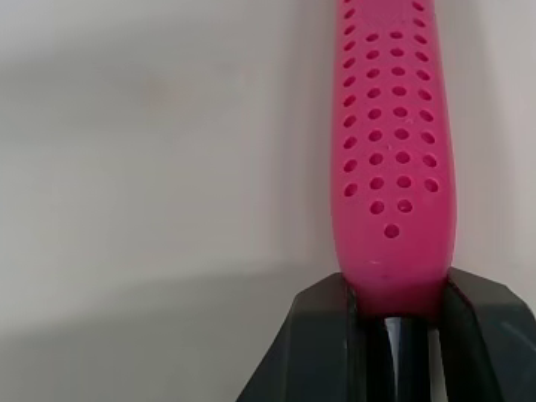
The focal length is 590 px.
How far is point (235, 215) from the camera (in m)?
0.11
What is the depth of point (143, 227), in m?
0.11
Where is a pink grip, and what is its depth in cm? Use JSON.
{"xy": [393, 185], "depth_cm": 9.3}
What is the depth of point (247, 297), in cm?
10.3
